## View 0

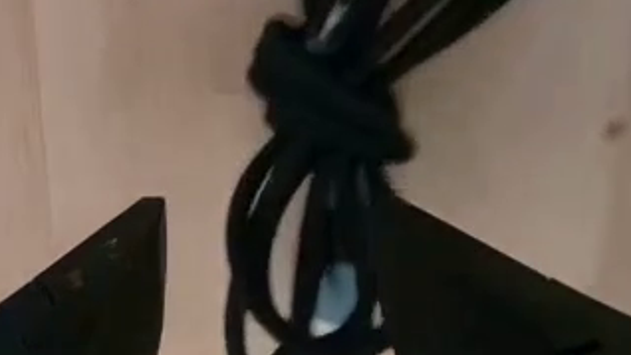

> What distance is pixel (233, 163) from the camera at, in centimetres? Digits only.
15.8
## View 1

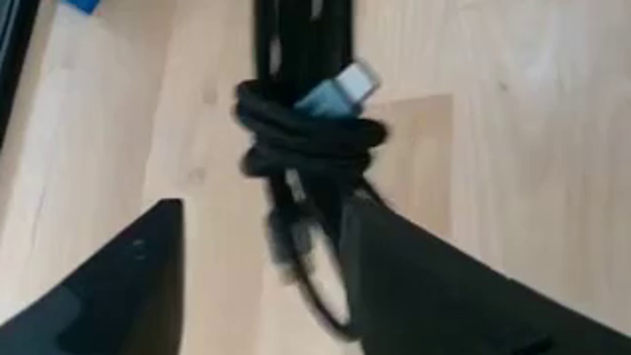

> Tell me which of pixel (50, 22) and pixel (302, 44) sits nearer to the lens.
pixel (302, 44)
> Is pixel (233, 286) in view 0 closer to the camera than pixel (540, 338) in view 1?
No
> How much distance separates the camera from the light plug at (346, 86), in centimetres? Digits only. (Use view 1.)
14.1
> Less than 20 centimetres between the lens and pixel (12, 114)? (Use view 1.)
No
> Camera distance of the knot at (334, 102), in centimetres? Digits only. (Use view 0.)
13.0
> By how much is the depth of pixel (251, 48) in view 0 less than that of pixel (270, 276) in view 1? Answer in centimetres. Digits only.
18.5
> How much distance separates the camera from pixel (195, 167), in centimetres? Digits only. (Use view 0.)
15.9
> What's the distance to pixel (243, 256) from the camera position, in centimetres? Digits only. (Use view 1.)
34.4
